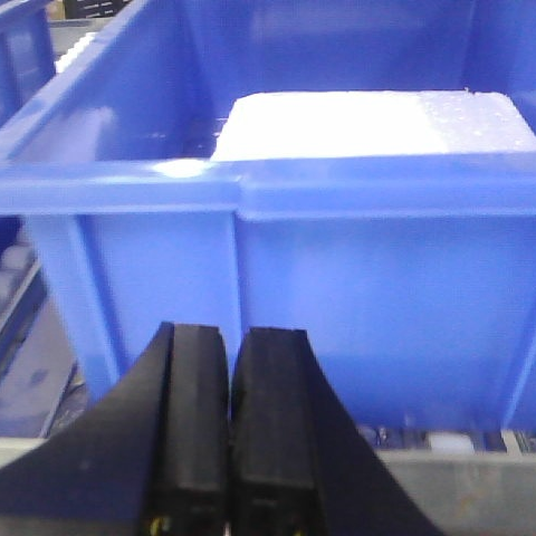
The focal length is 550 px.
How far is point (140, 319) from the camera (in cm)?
27.0
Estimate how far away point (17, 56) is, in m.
0.53
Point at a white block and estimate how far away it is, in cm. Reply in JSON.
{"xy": [332, 123], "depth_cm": 45.9}
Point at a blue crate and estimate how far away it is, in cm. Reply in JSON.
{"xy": [431, 273], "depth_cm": 23.8}
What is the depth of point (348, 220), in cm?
22.1
